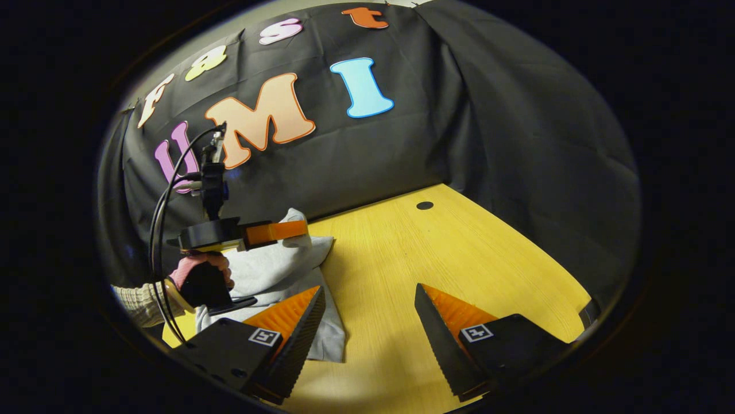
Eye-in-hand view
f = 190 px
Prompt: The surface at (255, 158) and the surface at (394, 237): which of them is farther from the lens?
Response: surface at (255, 158)

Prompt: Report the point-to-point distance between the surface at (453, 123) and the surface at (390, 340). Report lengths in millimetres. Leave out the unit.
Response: 823

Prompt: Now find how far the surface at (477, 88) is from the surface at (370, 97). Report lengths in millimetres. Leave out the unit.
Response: 480

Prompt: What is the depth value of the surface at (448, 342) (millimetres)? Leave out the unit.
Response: 65

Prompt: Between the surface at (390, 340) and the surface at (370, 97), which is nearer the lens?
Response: surface at (390, 340)

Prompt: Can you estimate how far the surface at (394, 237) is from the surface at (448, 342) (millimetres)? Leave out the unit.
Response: 390

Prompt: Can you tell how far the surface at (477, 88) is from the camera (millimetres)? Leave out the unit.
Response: 510

